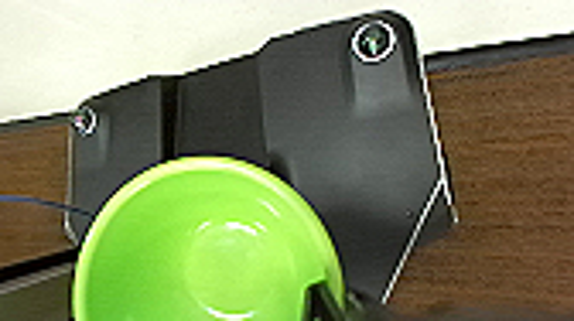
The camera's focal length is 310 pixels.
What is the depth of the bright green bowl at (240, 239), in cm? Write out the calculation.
Actual size ≈ 12.7 cm
Opposite edges: (83, 239), (329, 239)
Apparent size = 329 - 83 = 246 px
Distance = focal length · actual size / apparent size = 310 · 12.7 / 246 = 16.0 cm
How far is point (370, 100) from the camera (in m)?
0.413
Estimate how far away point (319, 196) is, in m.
0.417
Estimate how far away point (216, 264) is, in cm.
17.1
